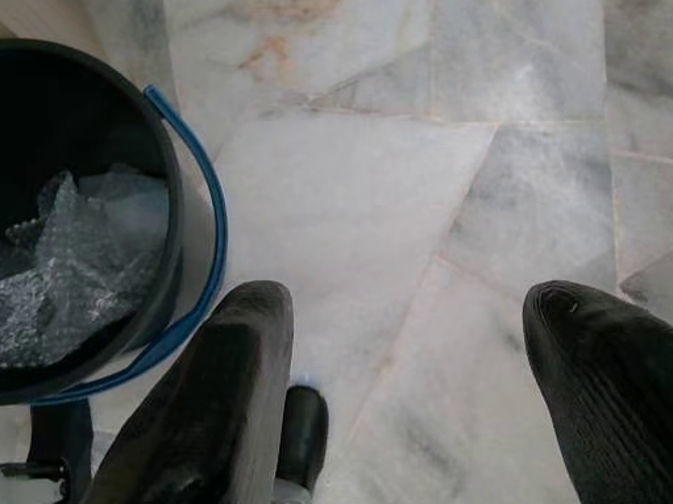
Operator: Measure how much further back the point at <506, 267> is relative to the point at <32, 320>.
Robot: 207 mm
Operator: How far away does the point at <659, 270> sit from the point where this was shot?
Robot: 664 mm
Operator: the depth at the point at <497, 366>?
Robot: 644 mm
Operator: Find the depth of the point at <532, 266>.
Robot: 661 mm
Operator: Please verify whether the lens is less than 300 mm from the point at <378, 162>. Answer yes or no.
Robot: No
